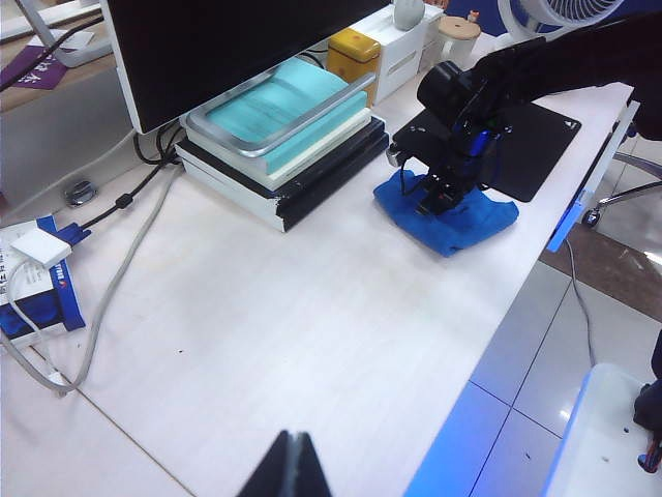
<question>What's the z-distance of pixel column 279, row 470 from the camera?
a: 0.083 m
b: 0.053 m
c: 0.205 m
d: 0.130 m</question>
<answer>a</answer>
<question>Find the distance between pixel column 212, row 183 and pixel column 319, row 103.
a: 0.109 m
b: 0.213 m</question>
<answer>b</answer>
<question>Pixel column 212, row 183 vs pixel column 495, row 57: is the first one farther from the camera?
a: No
b: Yes</question>
<answer>b</answer>
<question>Pixel column 131, row 93 is how far from the camera?
a: 5.060 m
b: 2.332 m
c: 1.075 m
d: 0.496 m</question>
<answer>d</answer>
